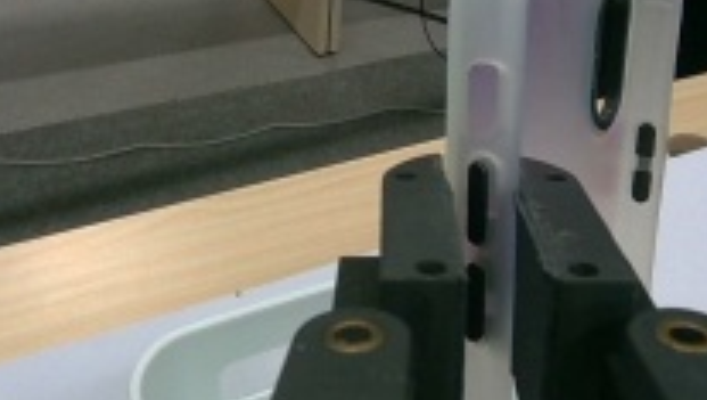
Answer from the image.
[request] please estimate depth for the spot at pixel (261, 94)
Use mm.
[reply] 1731 millimeters or so.
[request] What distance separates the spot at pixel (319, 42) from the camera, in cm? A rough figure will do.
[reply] Close to 184 centimeters.
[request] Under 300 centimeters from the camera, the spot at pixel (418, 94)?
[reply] Yes.
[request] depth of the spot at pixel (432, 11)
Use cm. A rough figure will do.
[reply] Depth: 209 centimeters.
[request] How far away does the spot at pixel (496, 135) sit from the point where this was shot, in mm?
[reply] It's 103 millimeters away.
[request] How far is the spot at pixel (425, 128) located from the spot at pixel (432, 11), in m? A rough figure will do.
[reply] roughly 0.56 meters
